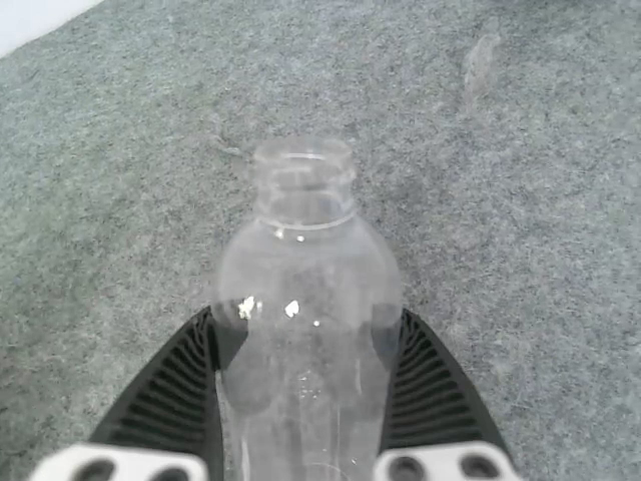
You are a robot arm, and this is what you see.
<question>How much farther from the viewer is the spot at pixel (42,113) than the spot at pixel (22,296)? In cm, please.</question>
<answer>7.5</answer>
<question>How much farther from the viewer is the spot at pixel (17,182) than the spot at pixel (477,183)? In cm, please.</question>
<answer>4.6</answer>
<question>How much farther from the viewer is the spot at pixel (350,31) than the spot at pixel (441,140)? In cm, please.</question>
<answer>5.9</answer>
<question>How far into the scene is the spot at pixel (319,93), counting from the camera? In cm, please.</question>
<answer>31.6</answer>
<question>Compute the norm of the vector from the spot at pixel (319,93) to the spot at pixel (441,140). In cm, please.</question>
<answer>9.3</answer>
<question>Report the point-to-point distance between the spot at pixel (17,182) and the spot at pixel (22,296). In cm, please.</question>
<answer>9.2</answer>
